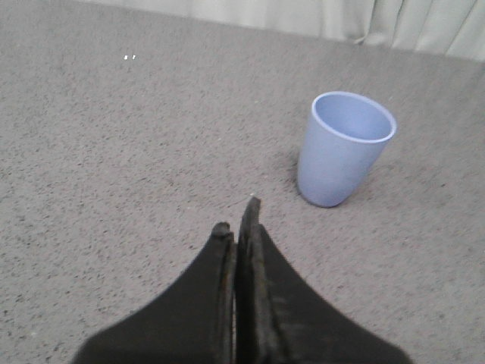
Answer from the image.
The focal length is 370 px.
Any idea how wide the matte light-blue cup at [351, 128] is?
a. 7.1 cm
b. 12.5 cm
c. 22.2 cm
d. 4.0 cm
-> a. 7.1 cm
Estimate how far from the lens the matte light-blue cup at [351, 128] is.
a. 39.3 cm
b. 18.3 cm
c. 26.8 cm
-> a. 39.3 cm
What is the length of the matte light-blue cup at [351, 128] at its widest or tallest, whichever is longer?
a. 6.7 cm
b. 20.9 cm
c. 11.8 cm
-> c. 11.8 cm
